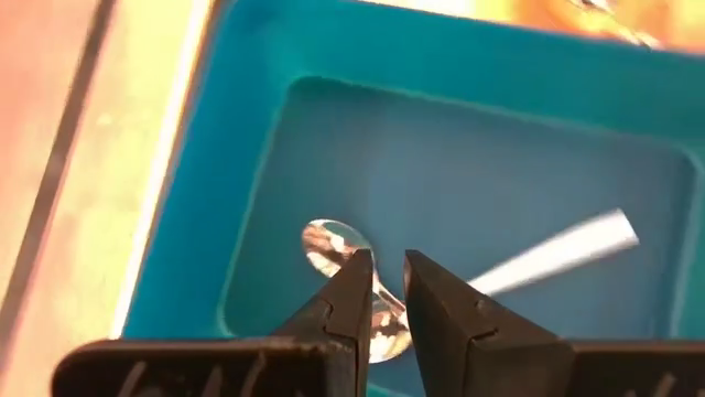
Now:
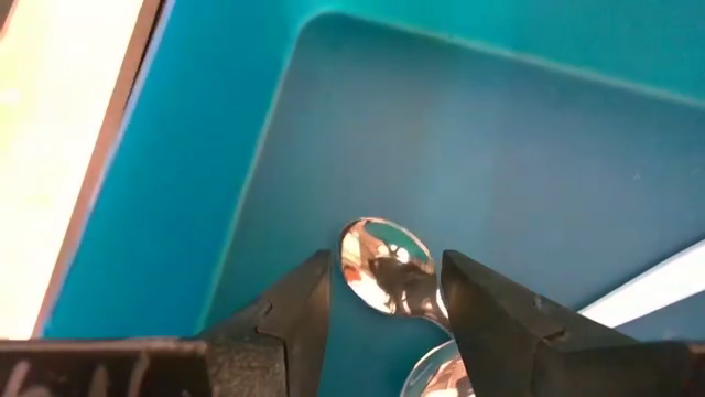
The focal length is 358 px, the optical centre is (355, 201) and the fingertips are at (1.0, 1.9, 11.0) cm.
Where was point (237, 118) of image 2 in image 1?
[242, 156]
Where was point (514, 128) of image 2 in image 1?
[433, 150]
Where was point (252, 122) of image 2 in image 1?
[254, 156]
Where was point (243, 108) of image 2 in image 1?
[247, 149]
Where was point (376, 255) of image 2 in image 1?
[334, 245]
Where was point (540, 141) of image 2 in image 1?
[451, 159]
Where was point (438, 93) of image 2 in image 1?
[380, 127]
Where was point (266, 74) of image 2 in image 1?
[264, 121]
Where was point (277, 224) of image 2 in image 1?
[270, 223]
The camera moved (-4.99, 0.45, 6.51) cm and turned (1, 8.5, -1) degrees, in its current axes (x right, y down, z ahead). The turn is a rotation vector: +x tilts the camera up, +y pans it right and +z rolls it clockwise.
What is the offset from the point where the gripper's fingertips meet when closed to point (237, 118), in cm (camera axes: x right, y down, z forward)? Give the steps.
Same point in image 1: (242, 156)
Lens distortion: small
Without the rotation = (242, 156) rotated by (-1, -8.5, 1) degrees = (181, 157)
Disparity in x = 181 - 237 = -56 px
Pixels from centre = 181 - 355 = -174 px
Depth = (focal length · move right - pixels from centre · move ahead) / disparity = (358 · (-4.99) - (-174) · 6.51) / (-56) = (-1786.42 - (-1132.74)) / (-56) = -653.68 / (-56) = 11.7 cm
Right of the camera = (x - centre x) · depth / focal length = (237 - 355) · 11.7 / 358 = -3.9 cm
Down from the camera = (y - centre y) · depth / focal length = (118 - 201) · 11.7 / 358 = -2.7 cm
Offset = (right, down, depth) - fingertips = (-3.9, -2.7, 11.7) - (1.0, 1.9, 11.0) = (-4.9, -4.6, 0.7) cm
Between the fingers? no
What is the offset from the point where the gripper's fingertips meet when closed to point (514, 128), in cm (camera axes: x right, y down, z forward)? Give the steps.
Same point in image 1: (433, 150)
Lens distortion: small
Without the rotation = (433, 150) rotated by (-1, -8.5, 1) degrees = (379, 158)
Disparity in x = 379 - 514 = -135 px
Pixels from centre = 379 - 355 = 24 px
Depth = (focal length · move right - pixels from centre · move ahead) / disparity = (358 · (-4.99) - 24 · 6.51) / (-135) = (-1786.42 - 156.24) / (-135) = -1942.66 / (-135) = 14.4 cm
Right of the camera = (x - centre x) · depth / focal length = (514 - 355) · 14.4 / 358 = 6.4 cm
Down from the camera = (y - centre y) · depth / focal length = (128 - 201) · 14.4 / 358 = -2.9 cm
Offset = (right, down, depth) - fingertips = (6.4, -2.9, 14.4) - (1.0, 1.9, 11.0) = (5.4, -4.8, 3.4) cm
Between the fingers? no
